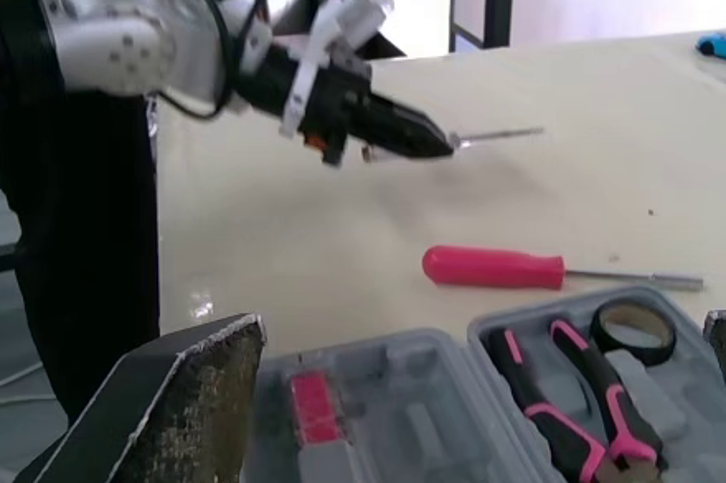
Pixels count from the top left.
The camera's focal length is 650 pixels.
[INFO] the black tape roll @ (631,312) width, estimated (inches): 1.6
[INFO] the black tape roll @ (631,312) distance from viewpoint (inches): 13.5
